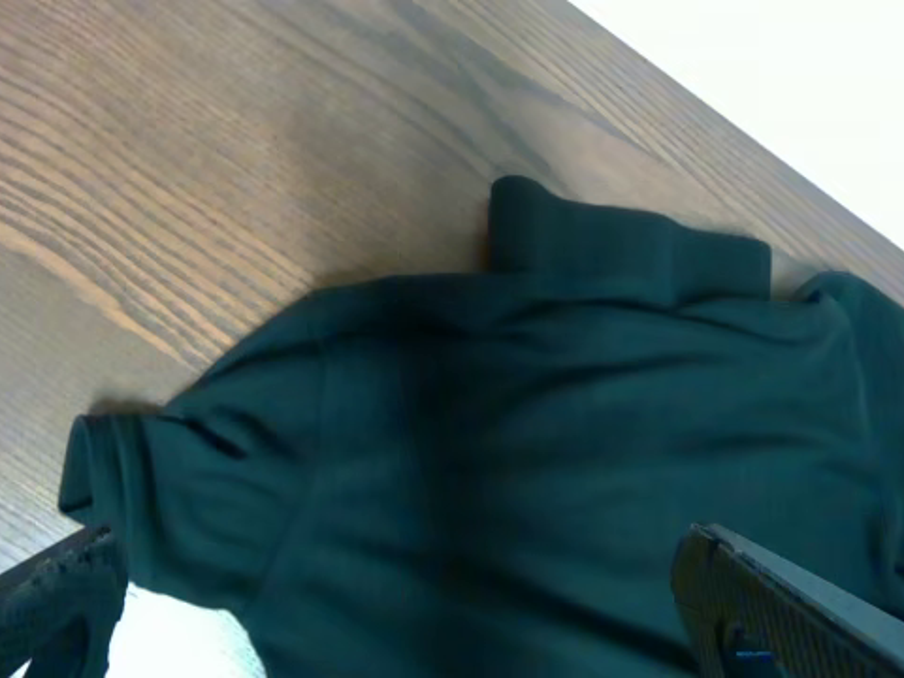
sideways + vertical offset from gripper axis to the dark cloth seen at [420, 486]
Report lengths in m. To center the dark cloth seen at [420, 486] on the tool axis, the gripper moves 0.011 metres right and 0.150 metres down.
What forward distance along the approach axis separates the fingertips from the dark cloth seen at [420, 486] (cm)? Around 19.8 centimetres to go.
